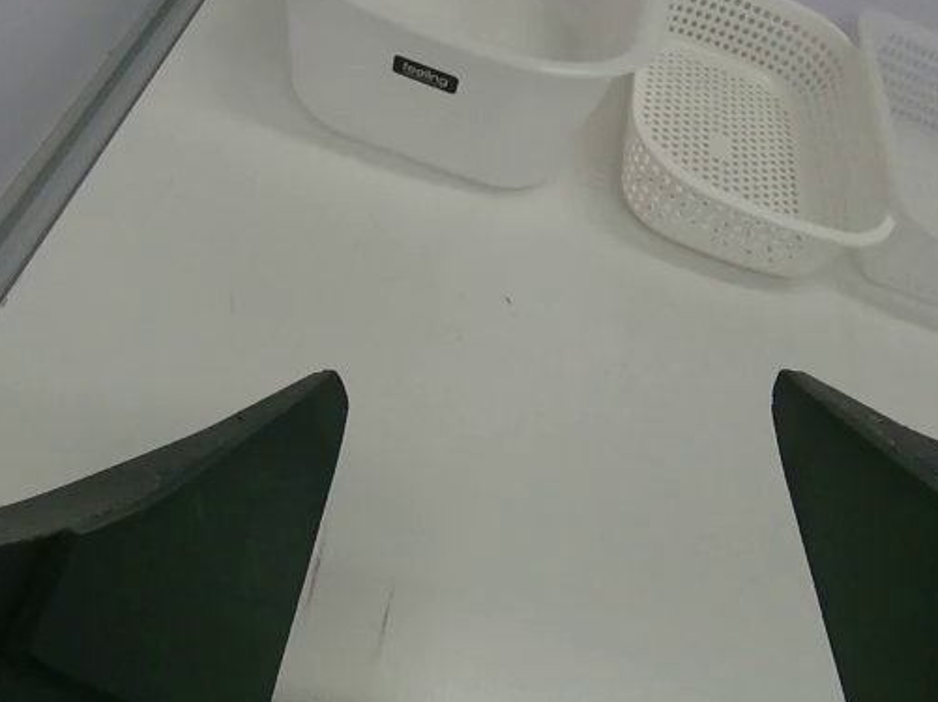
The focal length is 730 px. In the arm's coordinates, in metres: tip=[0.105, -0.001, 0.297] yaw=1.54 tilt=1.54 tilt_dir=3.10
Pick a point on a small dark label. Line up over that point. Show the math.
Small dark label: at (424, 73)
Going straight down, the gripper lands at: (365, 673)
Error right in the image ≈ -0.023 m, ignoring height (the point only appears right of the landing spot because of the viewpoint)
Error up in the image ≈ 0.352 m
Image right, in the arm's axes = (cos(yaw), sin(yaw)) = (cos(1.54), sin(1.54)) = (0.031, 1.000)
Image up, in the arm's axes = (-sin(yaw), cos(yaw)) = (-1.000, 0.031)
Move = error right * image right + error up * image up = -0.023 * (0.031, 1.000) + 0.352 * (-1.000, 0.031) = (-0.353, -0.012) m
New position = tip + move = (0.105, -0.001) + (-0.353, -0.012) = (-0.248, -0.013) m
Length of the move = sqrt((-0.353)^2 + (-0.012)^2) = 0.353 m
Lined up to begin with (within 0.02 m)? 0.353 >= 0.02, so no
